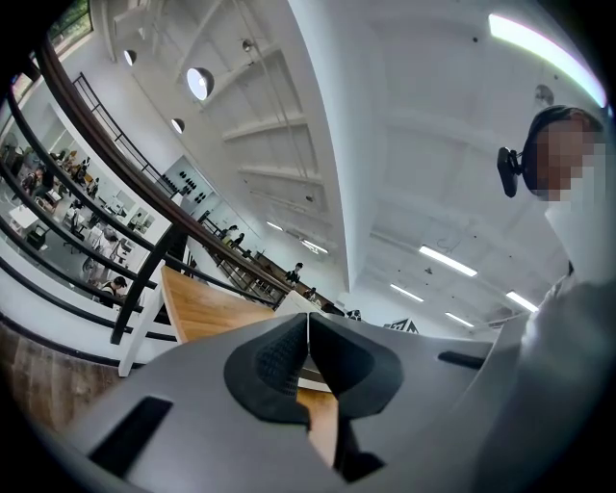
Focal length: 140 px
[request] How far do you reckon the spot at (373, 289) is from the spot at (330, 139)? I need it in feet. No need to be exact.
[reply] 17
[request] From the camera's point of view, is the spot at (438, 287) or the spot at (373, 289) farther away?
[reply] spot at (373, 289)
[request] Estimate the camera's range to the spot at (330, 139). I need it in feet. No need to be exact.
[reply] 3
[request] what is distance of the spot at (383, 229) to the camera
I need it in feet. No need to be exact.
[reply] 12
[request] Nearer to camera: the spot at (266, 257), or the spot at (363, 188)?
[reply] spot at (363, 188)
